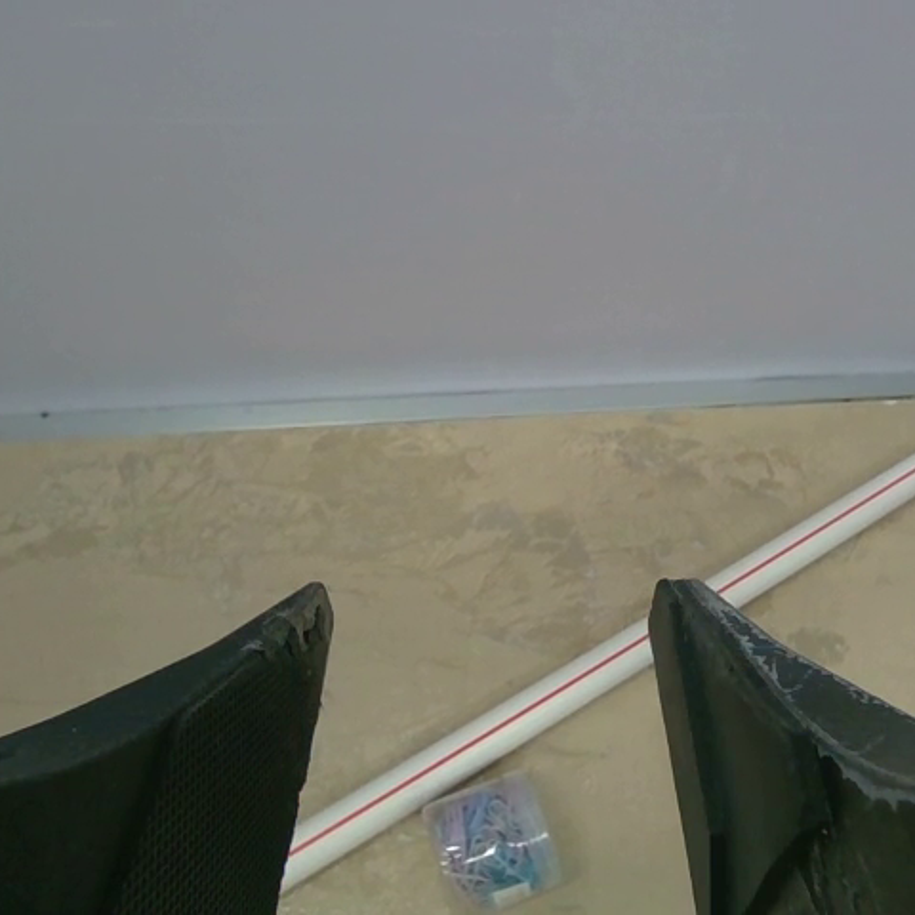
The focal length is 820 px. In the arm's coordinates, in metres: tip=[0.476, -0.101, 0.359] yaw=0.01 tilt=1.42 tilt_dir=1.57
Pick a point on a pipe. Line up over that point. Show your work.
Pipe: at (528, 713)
Where the gripper would land: (487, 856)
Offset right in the picture ≈ 0.020 m
Offset up in the picture ≈ 0.076 m
Picture right, in the arm's axes = (cos(yaw), sin(yaw)) = (cos(0.01), sin(0.01)) = (1.000, 0.010)
Picture up, in the arm's axes = (-sin(yaw), cos(yaw)) = (-0.010, 1.000)
Move = offset right · picture right + offset up · picture up = 0.020 · (1.000, 0.010) + 0.076 · (-0.010, 1.000) = (0.019, 0.076) m
Goal = tip + move = (0.476, -0.101) + (0.019, 0.076) = (0.495, -0.025) m
Length of the move = √(0.019² + 0.076²) = 0.078 m
Lined up before moving (within 0.02 m)? 0.078 ≥ 0.02, so no
